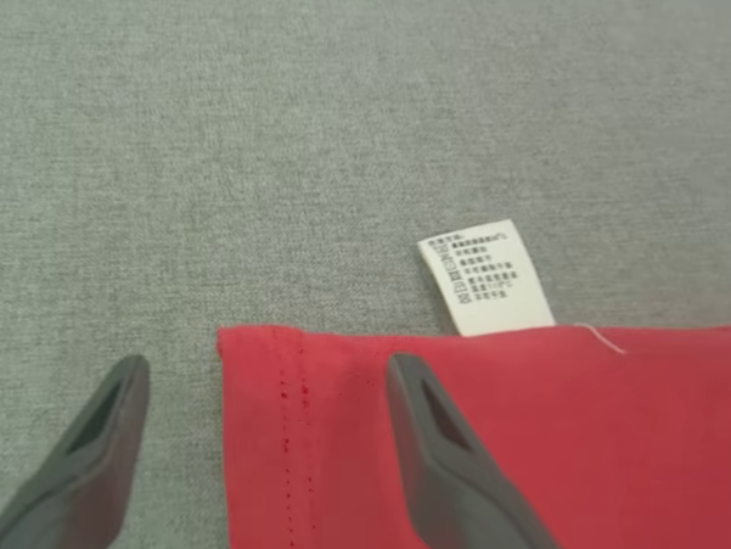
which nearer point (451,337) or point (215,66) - point (451,337)
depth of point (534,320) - 15.0 cm
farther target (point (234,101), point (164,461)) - point (234,101)
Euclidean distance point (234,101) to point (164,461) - 10.4 cm
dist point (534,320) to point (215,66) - 11.5 cm
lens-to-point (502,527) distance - 7.2 cm
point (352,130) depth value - 17.3 cm
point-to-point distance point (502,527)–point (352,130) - 12.5 cm
